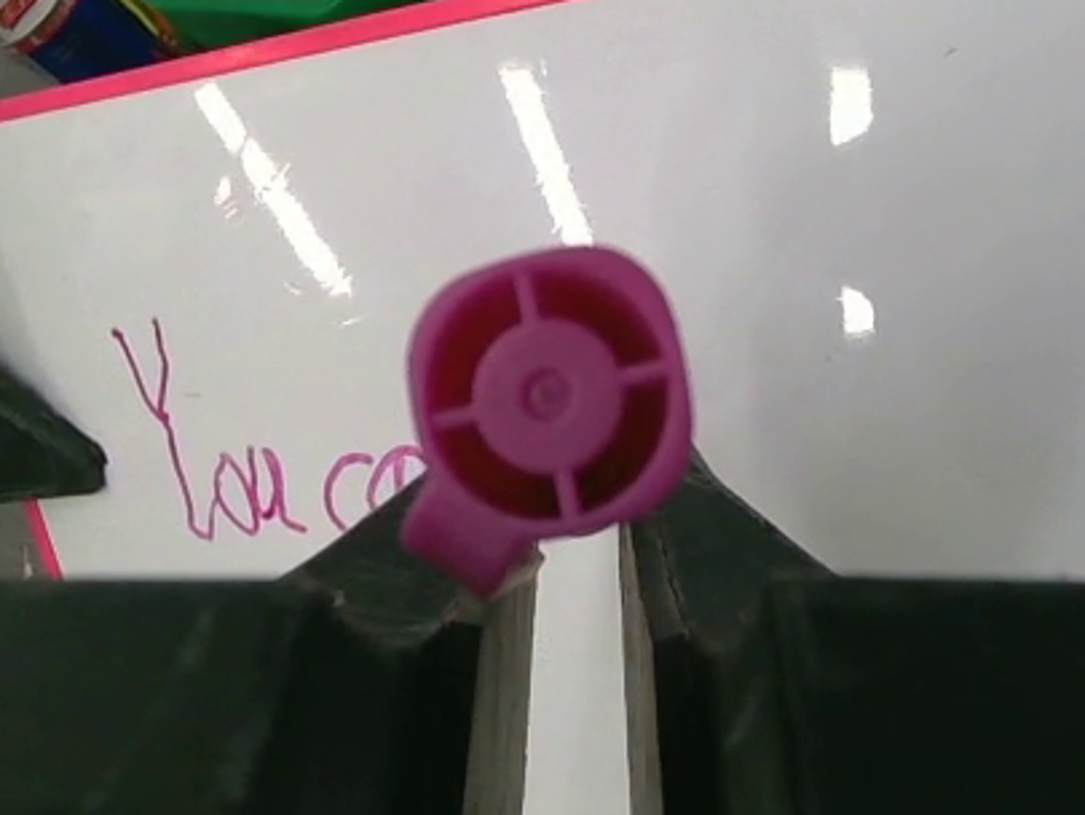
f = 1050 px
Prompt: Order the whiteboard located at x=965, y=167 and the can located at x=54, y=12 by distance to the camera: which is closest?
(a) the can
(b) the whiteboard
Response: (b)

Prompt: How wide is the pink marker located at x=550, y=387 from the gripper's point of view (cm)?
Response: 1.7 centimetres

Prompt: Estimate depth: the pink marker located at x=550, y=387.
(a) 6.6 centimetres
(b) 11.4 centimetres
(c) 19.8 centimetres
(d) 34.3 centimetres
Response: (a)

